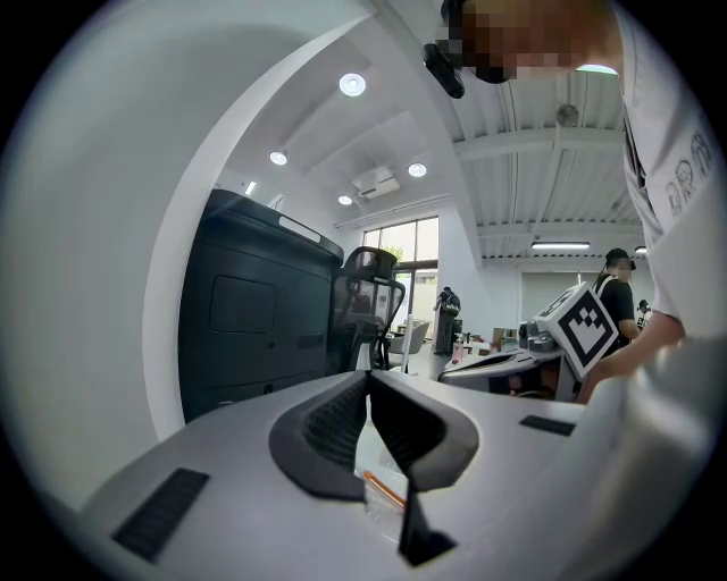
- How far does pixel <302, 149> lie from the point of view of this shot?
a. 3.73 metres
b. 1.81 metres
- a
- In terms of depth, which comes first from the camera: pixel <387, 192> or pixel <516, 259>?
a. pixel <387, 192>
b. pixel <516, 259>
- b
- Can you tell me which is farther away, pixel <415, 236> or pixel <274, 289>?
a. pixel <274, 289>
b. pixel <415, 236>
- b
- What is the distance between the camera and pixel <215, 340>?
a. 0.61 metres
b. 0.28 metres
- b
- Length of the straight line joining pixel <382, 198> and pixel <215, 340>?
a. 12.94 metres
b. 6.19 metres
- b
- Checking: how far is pixel <382, 198> from my camera right now?
a. 8.40 metres
b. 5.49 metres
- b
